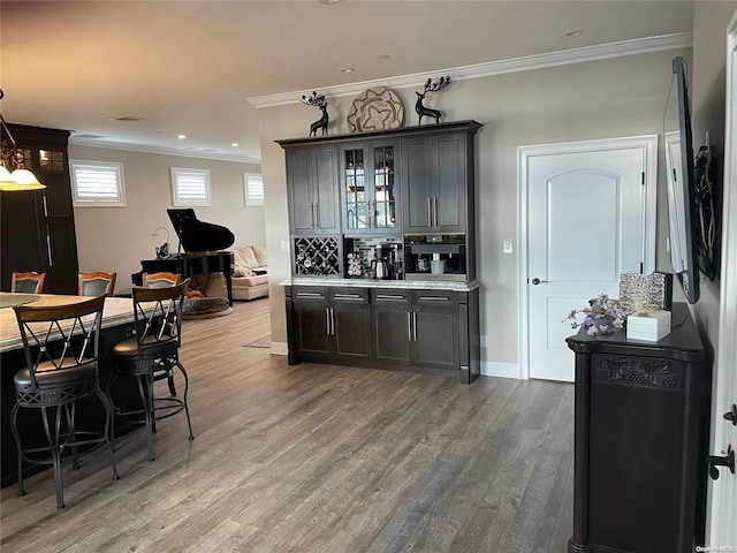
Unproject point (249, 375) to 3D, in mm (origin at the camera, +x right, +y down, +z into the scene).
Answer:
(-1218, 1006, 5402)

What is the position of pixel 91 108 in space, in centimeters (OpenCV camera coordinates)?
(-317, -192, 606)

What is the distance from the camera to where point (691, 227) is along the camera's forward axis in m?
1.80

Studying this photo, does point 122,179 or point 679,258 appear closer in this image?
point 679,258

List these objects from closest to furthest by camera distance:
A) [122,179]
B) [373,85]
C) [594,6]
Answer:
[594,6] < [373,85] < [122,179]

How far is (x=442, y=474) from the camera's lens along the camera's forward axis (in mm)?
3221

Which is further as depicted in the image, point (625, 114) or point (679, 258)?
point (625, 114)

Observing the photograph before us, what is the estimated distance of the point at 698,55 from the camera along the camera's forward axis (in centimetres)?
249

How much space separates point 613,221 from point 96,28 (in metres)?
4.18

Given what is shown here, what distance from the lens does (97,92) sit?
17.4 ft

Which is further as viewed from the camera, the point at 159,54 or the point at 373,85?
the point at 373,85

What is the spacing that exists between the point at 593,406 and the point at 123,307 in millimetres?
3256

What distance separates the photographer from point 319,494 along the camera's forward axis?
119 inches

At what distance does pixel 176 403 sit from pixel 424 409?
2.11 m

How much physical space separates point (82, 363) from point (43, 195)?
5.21m

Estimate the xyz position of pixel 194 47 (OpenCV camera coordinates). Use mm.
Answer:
(-1316, -1724, 3988)

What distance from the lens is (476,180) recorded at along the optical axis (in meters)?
4.98

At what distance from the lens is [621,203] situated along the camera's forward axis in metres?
4.44

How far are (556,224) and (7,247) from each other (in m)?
6.68

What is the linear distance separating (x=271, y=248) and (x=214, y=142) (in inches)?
157

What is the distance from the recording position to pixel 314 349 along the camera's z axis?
5652 millimetres

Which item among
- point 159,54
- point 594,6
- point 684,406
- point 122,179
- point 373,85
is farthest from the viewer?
point 122,179

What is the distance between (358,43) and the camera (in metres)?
4.01
